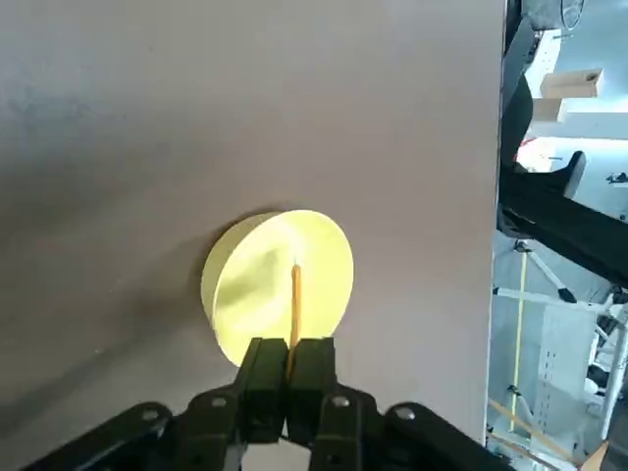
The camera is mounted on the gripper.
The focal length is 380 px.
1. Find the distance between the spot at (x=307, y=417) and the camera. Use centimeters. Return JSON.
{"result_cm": 11.6}
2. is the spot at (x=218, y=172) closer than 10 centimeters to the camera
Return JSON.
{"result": false}
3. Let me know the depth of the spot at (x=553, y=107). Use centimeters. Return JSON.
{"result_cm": 164.8}
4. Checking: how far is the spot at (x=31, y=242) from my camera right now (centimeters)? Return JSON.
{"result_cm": 19.9}
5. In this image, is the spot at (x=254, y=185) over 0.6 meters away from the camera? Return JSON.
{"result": false}
